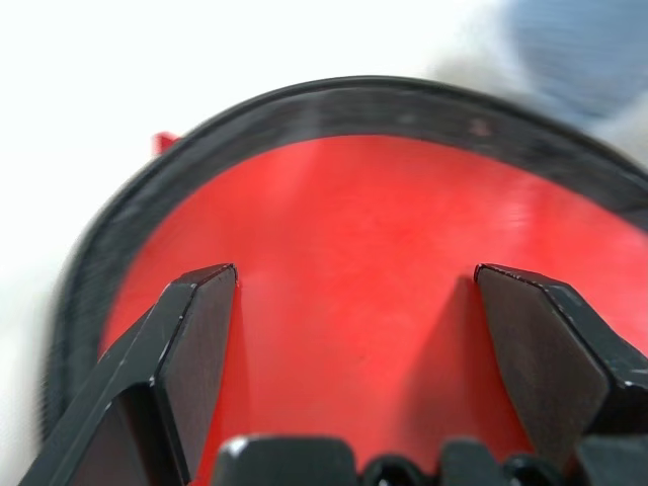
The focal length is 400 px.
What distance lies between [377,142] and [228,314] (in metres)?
0.075

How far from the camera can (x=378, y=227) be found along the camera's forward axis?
11.7 centimetres

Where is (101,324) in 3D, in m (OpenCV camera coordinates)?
(-0.053, 0.019, 0.094)

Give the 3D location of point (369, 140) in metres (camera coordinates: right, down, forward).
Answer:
(0.015, -0.035, 0.135)

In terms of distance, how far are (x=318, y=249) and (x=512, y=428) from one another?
6.3 cm

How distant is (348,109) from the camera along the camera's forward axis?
0.133 metres

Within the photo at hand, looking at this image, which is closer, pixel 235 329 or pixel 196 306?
pixel 196 306

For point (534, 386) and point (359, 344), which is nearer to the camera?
point (534, 386)

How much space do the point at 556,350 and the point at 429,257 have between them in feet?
0.154

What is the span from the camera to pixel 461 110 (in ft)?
0.452

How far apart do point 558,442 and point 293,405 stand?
5.3 centimetres

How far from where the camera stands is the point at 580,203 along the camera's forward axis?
12.4cm

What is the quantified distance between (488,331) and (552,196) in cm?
5.4

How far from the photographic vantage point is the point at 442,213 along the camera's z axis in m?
0.121

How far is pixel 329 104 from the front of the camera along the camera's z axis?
0.133m

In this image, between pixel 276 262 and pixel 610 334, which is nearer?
pixel 610 334

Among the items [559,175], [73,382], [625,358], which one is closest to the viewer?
[625,358]

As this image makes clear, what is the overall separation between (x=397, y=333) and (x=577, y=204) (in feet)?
0.241

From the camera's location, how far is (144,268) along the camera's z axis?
4.19 inches

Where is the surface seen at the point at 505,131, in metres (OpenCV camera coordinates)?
(0.061, -0.038, 0.134)

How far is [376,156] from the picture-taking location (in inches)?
5.15

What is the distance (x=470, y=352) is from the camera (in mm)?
98

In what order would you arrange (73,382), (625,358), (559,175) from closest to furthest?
(625,358) < (73,382) < (559,175)
